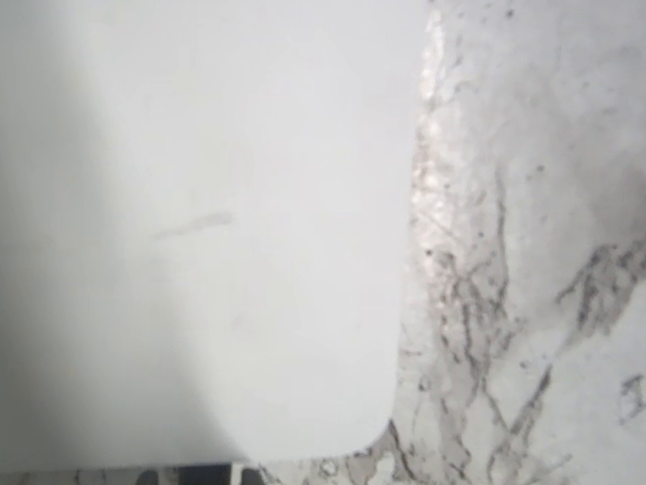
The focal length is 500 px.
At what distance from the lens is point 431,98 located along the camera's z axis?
95mm

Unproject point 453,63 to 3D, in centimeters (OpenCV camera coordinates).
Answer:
(2.1, -2.9, 9.4)

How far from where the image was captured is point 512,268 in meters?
0.111

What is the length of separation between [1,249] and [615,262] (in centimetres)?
11.6

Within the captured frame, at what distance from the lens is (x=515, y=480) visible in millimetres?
131

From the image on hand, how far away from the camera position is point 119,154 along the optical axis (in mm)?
69

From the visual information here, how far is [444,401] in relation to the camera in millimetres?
117

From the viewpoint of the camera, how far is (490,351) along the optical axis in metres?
0.116

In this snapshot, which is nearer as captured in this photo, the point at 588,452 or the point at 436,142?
the point at 436,142

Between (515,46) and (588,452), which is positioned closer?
(515,46)

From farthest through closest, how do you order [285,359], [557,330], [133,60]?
[557,330], [285,359], [133,60]

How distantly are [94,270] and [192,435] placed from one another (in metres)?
0.033

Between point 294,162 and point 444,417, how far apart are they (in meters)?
0.068

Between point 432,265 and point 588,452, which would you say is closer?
point 432,265

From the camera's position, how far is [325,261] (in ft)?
0.273

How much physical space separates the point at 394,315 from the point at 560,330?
46 mm

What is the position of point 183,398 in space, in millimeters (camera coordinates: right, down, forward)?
(-24, 25, 82)

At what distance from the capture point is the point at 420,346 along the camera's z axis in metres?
0.111

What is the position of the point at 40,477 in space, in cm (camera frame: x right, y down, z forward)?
(-5.9, 4.7, 9.5)

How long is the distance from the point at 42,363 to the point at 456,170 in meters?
0.080

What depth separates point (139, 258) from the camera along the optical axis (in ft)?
0.242

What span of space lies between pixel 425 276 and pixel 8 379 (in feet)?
0.258

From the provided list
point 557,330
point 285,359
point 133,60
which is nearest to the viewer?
point 133,60
